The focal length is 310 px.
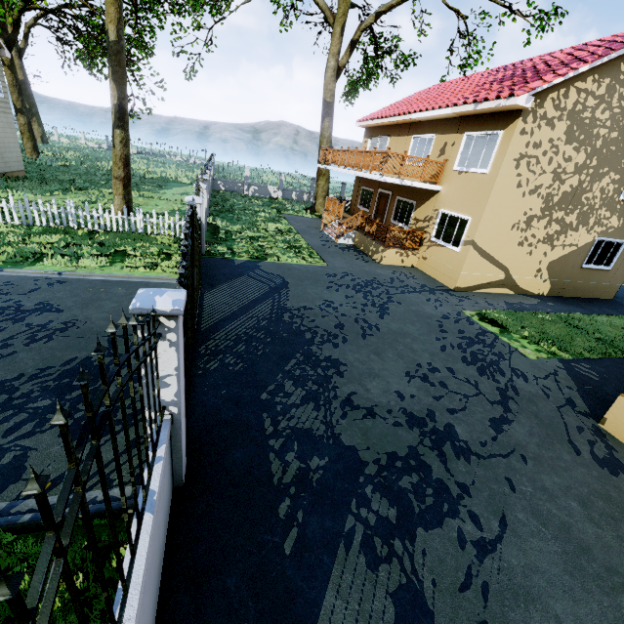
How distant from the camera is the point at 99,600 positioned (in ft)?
9.12

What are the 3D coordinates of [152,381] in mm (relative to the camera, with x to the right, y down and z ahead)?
(-1359, 592, 2664)

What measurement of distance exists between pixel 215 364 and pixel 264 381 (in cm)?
106

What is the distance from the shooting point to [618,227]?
1387cm

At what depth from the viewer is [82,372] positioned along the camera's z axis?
121 cm

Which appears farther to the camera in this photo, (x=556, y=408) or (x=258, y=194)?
(x=258, y=194)

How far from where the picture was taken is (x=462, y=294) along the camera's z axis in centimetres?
1280

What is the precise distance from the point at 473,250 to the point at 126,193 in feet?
48.4

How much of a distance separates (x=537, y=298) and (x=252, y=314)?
13.0 meters

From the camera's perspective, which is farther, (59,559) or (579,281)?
(579,281)

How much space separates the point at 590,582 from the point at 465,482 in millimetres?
1527

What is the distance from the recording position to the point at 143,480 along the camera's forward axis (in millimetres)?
2347

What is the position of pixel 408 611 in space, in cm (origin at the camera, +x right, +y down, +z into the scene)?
(97, 302, 314)

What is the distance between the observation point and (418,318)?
983 centimetres

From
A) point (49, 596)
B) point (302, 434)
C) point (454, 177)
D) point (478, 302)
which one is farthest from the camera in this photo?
point (454, 177)

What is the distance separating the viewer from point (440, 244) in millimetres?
13938

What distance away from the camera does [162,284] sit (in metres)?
9.08

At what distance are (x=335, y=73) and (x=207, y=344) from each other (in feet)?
76.3

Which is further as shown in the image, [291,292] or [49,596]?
[291,292]

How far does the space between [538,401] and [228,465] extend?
6580 millimetres

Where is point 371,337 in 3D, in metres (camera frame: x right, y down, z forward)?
(1.57, 0.67, 8.24)

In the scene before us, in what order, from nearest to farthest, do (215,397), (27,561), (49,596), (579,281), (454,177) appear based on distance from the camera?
(49,596)
(27,561)
(215,397)
(454,177)
(579,281)

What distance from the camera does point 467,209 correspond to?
12.5 metres
